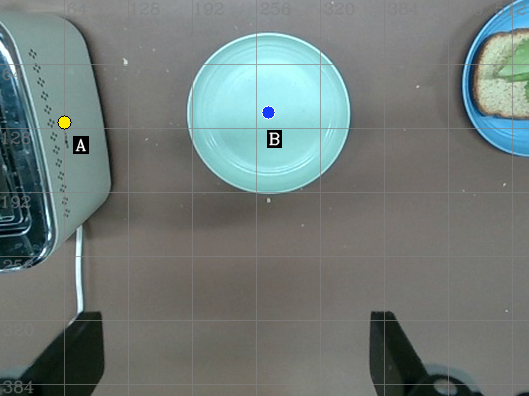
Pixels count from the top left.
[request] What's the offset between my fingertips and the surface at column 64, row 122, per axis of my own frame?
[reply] left: 0.197m; up: 0.064m; forward: 0.305m
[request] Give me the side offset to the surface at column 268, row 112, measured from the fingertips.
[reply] right: 0.011m
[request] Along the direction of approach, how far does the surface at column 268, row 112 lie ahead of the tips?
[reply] 0.417m
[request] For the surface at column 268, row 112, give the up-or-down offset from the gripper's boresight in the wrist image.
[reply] up: 0.073m
